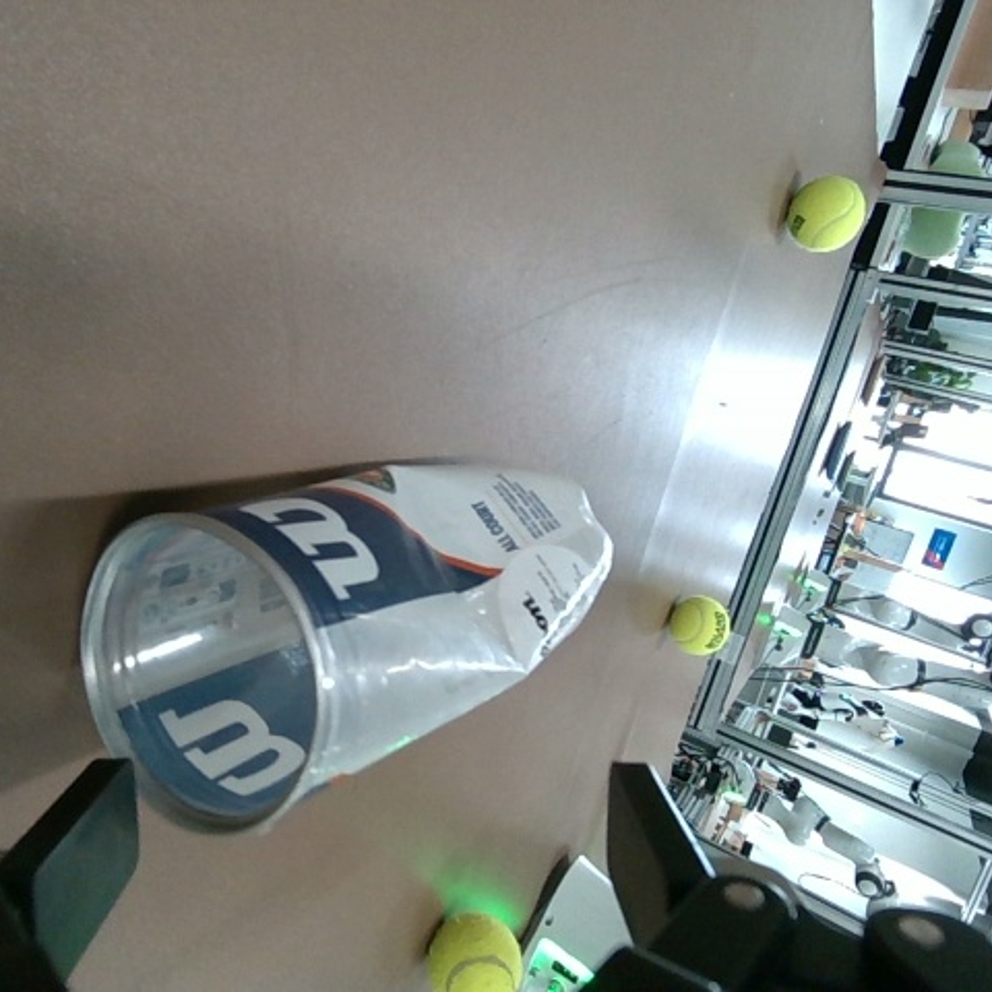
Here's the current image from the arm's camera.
Prompt: sideways and vertical correction to aim the gripper at the can @ (344, 631) (centimeters)?
Response: 0.8 cm left; 3.1 cm up

Prompt: How far ahead of your fingertips is the can @ (344, 631), counting only the way the gripper faces (centimeters)?
Response: 2.3 cm

